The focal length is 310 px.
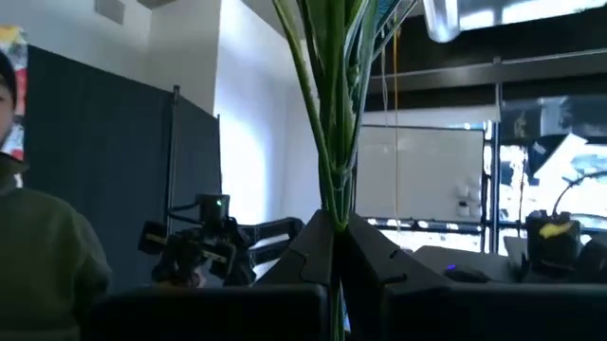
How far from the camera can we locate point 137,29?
2878 mm

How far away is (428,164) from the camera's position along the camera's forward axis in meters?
2.929

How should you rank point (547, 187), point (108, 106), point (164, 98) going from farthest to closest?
point (547, 187) → point (164, 98) → point (108, 106)

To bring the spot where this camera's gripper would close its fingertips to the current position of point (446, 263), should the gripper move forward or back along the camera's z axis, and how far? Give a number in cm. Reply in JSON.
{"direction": "forward", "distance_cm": 95.1}

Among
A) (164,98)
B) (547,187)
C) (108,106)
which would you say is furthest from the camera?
(547,187)

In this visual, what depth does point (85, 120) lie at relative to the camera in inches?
77.94

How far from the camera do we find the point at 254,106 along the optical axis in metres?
3.285

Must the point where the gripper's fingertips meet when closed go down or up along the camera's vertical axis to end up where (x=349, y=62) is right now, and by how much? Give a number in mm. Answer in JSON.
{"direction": "up", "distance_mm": 52}

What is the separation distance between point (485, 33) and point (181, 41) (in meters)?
2.865

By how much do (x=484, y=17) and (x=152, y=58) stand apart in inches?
115.97

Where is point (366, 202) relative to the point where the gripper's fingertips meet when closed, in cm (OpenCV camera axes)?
(54.9, 28.0, 294.0)

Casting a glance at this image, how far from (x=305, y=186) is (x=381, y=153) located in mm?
1003

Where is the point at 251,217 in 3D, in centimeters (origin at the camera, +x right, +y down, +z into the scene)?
(-60.3, 47.0, 319.5)

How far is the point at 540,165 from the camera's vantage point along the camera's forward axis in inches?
109.58

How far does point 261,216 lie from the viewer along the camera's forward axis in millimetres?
3322

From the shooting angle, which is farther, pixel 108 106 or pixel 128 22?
pixel 128 22

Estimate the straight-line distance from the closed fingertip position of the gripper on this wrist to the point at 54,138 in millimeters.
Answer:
2320

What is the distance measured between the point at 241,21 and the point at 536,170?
3.192 m

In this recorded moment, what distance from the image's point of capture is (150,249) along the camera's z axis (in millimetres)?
586

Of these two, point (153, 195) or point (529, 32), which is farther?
point (529, 32)

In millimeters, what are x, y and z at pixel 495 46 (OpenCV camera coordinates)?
(1707, -1155, 2809)

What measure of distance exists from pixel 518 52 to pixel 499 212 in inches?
57.67

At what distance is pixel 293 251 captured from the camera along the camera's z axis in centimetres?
7.3

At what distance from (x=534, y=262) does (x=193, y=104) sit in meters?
2.694

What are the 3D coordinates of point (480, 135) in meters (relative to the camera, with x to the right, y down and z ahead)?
(1.582, -0.337, 2.844)

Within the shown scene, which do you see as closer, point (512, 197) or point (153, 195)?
point (153, 195)

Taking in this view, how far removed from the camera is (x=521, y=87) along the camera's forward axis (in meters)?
2.842
